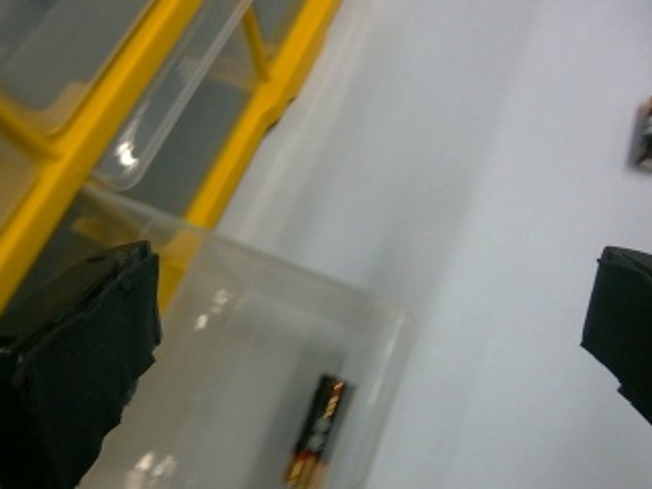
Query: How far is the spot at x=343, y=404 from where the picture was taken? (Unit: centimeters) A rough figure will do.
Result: 20 cm
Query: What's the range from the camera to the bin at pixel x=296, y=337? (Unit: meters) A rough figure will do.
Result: 0.24 m
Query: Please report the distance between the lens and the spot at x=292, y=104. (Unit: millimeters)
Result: 293 mm
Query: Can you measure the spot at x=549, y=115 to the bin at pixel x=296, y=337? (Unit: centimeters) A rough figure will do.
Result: 21 cm
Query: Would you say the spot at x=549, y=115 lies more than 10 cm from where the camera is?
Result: yes
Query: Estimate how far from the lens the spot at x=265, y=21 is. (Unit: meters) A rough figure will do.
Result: 0.25 m
